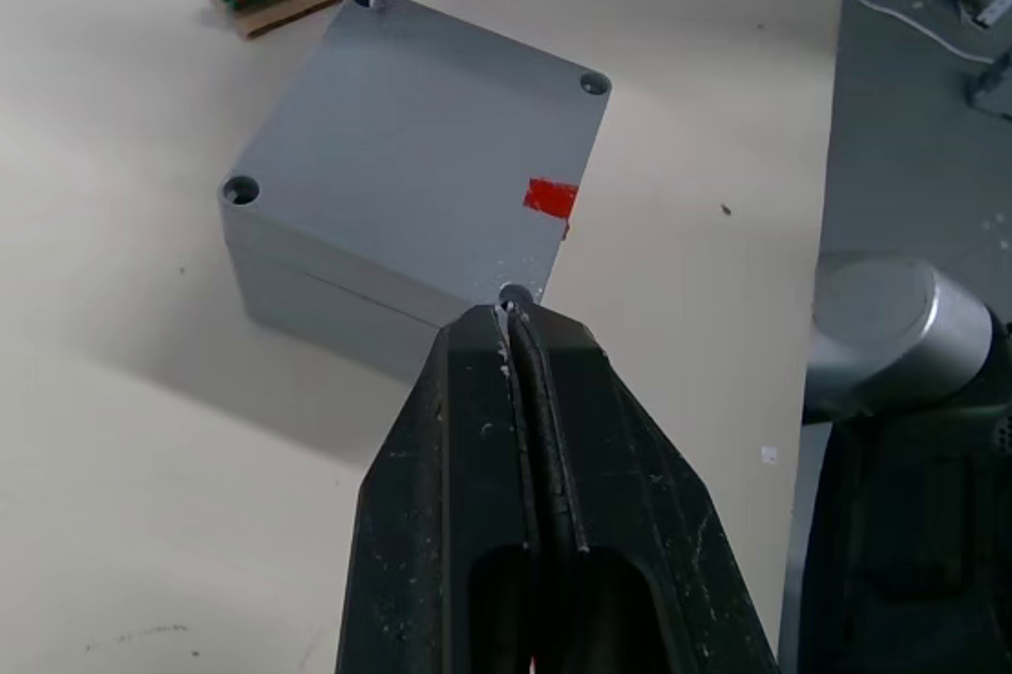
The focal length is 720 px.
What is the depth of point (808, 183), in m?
0.25
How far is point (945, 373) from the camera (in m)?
0.34
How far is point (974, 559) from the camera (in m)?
0.28
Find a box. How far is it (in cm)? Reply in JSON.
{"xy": [408, 179], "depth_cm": 15.9}
